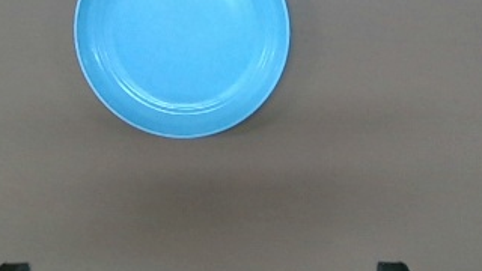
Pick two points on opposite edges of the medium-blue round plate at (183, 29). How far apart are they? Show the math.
True size ≈ 19.8 cm
Edge pixels: (74, 30), (289, 30)
Size in the image = 289 - 74 = 215 px
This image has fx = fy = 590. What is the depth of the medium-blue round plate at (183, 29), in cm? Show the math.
Depth = focal length × true size / size in the image = 590 × 19.8 / 215 = 54.3 cm
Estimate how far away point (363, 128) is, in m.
0.573
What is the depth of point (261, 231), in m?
0.586
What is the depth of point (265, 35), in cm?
54.7
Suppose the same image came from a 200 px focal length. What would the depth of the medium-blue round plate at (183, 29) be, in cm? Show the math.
Depth = focal length × true size / size in the image = 200 × 19.8 / 215 = 18.4 cm
